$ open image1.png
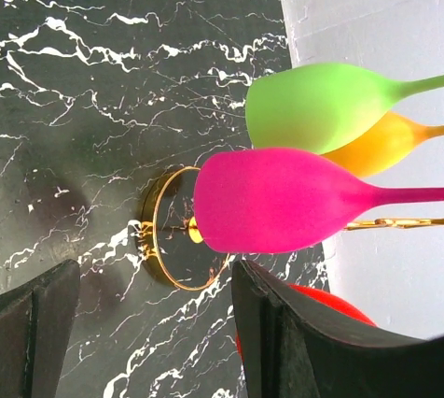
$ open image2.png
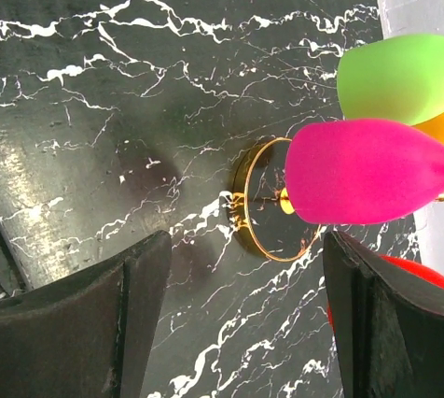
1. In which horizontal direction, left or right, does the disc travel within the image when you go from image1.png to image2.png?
right
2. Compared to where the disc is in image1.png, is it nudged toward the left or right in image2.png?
right
